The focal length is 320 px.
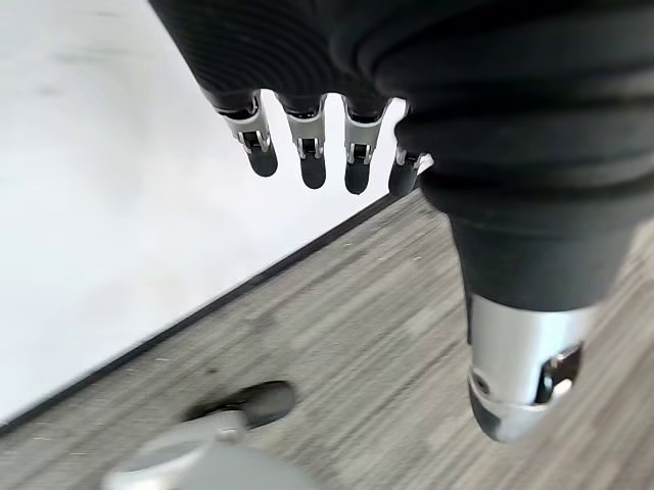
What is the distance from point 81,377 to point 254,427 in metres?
0.297

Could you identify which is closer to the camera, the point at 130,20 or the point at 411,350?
the point at 130,20

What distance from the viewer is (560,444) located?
0.698 m

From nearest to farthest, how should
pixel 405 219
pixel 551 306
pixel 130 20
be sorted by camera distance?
pixel 551 306
pixel 130 20
pixel 405 219

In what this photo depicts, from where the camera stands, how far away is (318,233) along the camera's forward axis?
679 millimetres

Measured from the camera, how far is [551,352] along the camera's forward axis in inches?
2.67

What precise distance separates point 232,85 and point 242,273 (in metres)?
0.552

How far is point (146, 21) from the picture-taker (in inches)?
8.66

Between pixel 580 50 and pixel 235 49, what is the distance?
0.203 feet

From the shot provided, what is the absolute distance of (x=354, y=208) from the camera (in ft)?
2.249

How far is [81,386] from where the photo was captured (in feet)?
1.681

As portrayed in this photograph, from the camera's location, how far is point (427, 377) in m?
0.654

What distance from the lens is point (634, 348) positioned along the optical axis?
2.684ft

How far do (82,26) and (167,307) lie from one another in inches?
16.39

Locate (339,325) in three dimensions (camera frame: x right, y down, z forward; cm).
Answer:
(1.0, 12.7, 64.0)

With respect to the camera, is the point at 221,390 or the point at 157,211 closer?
the point at 157,211

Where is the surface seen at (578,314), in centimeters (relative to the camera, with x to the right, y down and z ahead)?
(4.8, 1.0, 6.3)

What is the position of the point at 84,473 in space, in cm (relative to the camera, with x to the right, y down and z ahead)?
(-38.6, 32.7, 48.9)

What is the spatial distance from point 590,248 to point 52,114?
31.7 centimetres

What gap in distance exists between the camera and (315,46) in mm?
65

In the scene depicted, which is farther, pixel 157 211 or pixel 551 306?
pixel 157 211

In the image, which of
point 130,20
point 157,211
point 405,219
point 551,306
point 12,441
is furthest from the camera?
point 405,219

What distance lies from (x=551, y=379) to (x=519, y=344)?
0.011 meters
